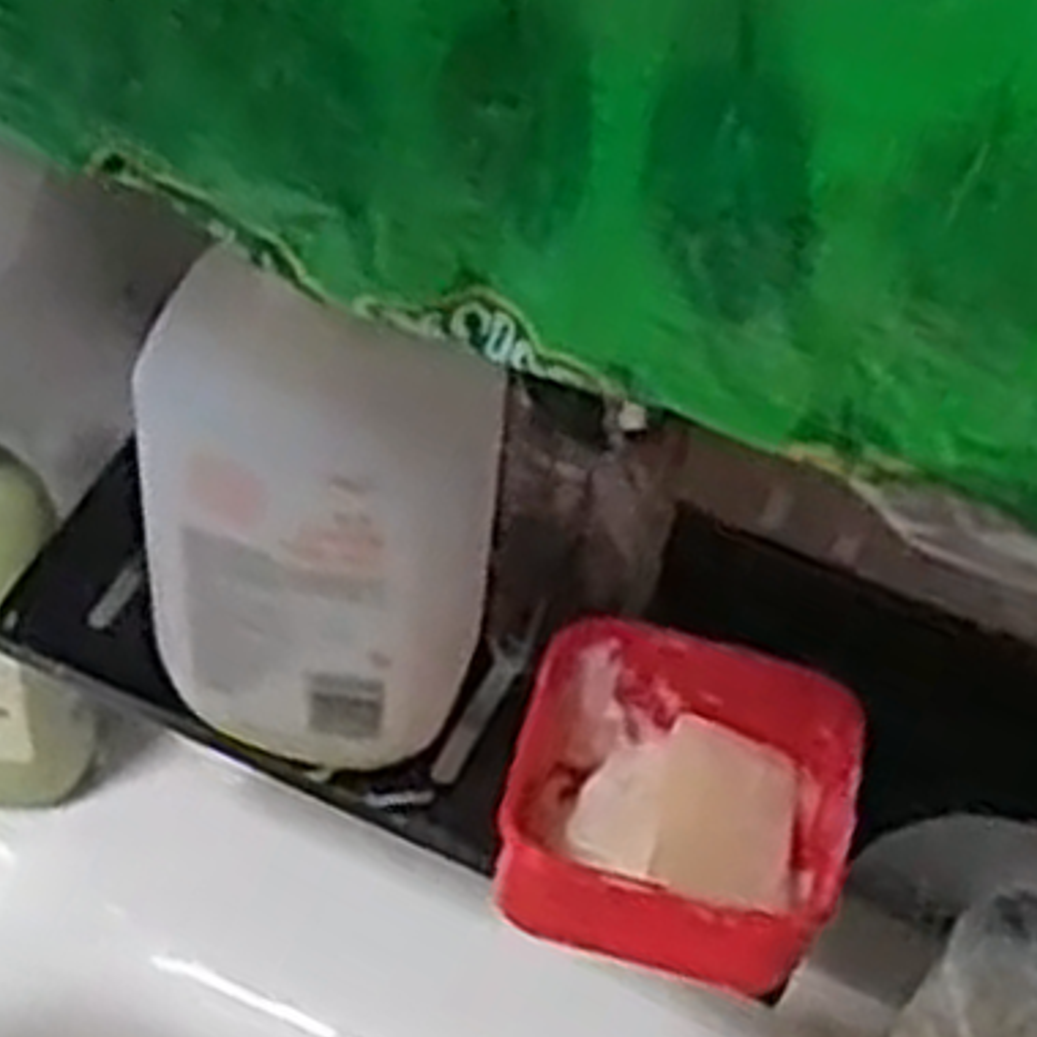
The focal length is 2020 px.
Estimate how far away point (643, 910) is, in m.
0.52
